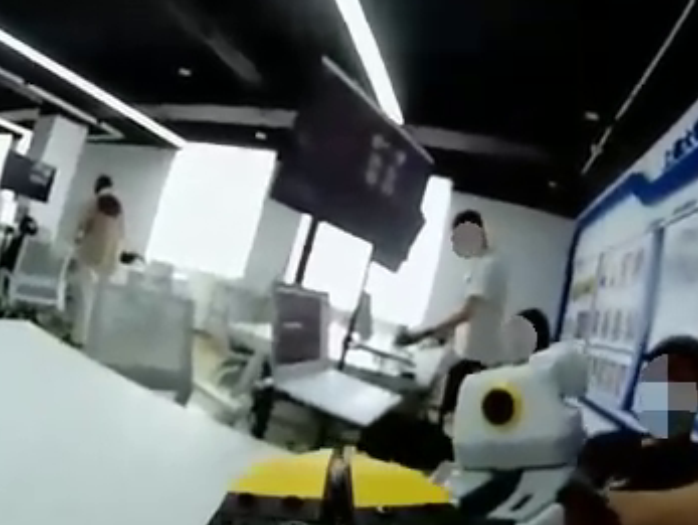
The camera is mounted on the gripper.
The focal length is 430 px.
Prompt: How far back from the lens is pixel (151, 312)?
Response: about 1.55 meters

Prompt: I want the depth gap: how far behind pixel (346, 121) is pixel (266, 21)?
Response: about 1.60 meters

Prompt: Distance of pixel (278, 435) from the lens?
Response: about 2.34 meters

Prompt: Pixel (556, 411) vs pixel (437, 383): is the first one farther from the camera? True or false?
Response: false

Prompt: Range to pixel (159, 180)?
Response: about 5.27 meters

